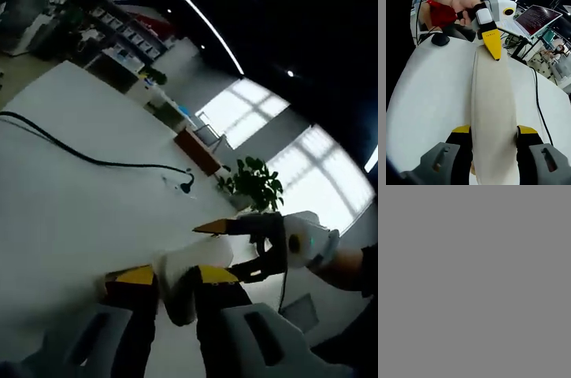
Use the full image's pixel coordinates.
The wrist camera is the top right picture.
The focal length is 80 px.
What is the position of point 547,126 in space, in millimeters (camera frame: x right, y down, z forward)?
(270, 145, 219)

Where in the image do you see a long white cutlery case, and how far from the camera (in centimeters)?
(493, 100), 10.1 centimeters

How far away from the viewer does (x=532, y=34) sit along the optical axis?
0.764 feet

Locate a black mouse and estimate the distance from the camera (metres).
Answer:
[440, 38], 0.251 metres

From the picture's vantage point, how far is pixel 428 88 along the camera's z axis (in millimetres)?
187

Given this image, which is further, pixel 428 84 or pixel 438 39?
pixel 438 39

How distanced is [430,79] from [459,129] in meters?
0.173

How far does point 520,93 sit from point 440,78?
26.1 cm

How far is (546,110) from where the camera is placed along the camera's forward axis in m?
0.255

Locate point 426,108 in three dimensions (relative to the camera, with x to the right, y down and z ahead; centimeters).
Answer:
(-12.7, 3.8, 16.5)

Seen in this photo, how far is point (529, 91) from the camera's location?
0.274 m

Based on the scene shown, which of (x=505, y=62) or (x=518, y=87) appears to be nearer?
(x=505, y=62)

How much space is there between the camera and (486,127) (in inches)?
3.57

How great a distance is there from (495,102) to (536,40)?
6.191 ft

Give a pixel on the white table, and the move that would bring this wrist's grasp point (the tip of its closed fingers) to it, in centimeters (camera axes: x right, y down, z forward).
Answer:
(434, 96), offset (-14.4, -4.2, 5.8)

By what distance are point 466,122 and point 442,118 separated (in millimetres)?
57

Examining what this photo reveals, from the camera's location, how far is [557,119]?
0.248m

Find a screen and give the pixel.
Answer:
[536, 17]

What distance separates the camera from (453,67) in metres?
0.235

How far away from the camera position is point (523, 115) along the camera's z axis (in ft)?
0.717

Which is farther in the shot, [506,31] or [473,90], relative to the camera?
[506,31]
